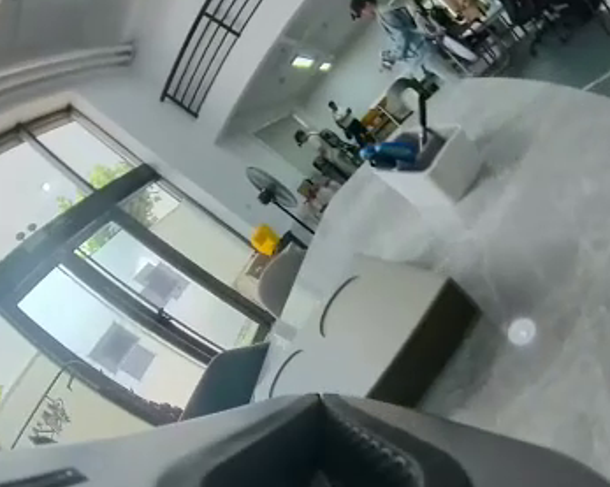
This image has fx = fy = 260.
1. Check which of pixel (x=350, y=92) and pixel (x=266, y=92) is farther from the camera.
pixel (x=350, y=92)
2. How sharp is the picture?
Rather soft and slightly blurry
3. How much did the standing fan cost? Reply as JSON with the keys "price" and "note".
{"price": null, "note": "The photo doesn't show what the fan cost, so I can't tell."}
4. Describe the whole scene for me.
This is a tilted view of an indoor workspace with a pale, glossy table in front, holding a light-coloured box and a small white container with blue and dark items in it. Large framed windows are on the left, with greenery and a building outside. Further back there are a standing fan, a yellow object, chairs and a cluttered work area.
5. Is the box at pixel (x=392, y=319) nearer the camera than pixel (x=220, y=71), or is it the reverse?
the box at pixel (x=392, y=319)
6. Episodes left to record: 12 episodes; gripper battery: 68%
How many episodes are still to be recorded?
12 episodes
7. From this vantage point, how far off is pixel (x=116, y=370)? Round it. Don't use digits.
one hundred ninety-one centimetres
